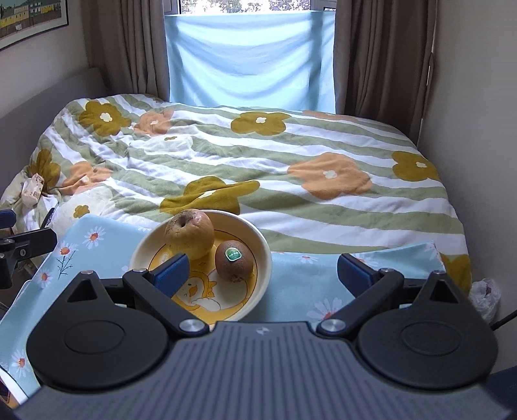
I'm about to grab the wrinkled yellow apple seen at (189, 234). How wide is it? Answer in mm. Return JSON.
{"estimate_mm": 67}
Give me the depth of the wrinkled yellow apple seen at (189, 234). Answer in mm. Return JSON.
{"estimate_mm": 304}
